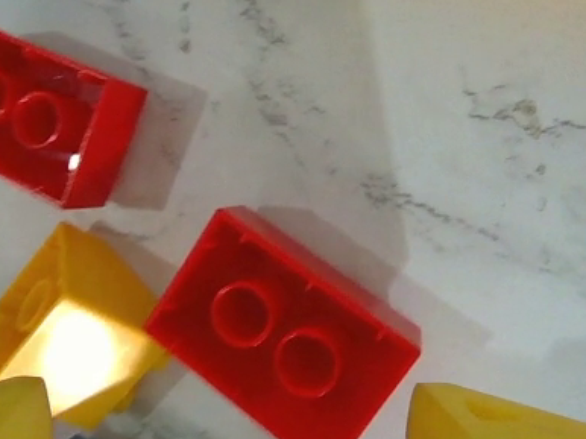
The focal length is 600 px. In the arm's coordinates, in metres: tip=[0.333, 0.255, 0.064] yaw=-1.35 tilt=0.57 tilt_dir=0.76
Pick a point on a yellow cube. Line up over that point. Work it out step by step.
Yellow cube: pixel (67, 336)
Going straight down, the gripper lands at: (275, 367)
Gap right in the picture ≈ -0.044 m
Gap up in the picture ≈ 0.005 m
Picture right, in the arm's axes = (cos(yaw), sin(yaw)) = (cos(-1.35), sin(-1.35)) = (0.219, -0.976)
Picture up, in the arm's axes = (-sin(yaw), cos(yaw)) = (0.976, 0.219)
Move = gap right * picture right + gap up * picture up = -0.044 * (0.219, -0.976) + 0.005 * (0.976, 0.219) = (-0.005, 0.044) m
Target = tip + move = (0.333, 0.255) + (-0.005, 0.044) = (0.328, 0.299) m
Length of the move = sqrt((-0.005)^2 + 0.044^2) = 0.044 m
Lined up to begin with (within 0.02 m)? 0.044 >= 0.02, so no
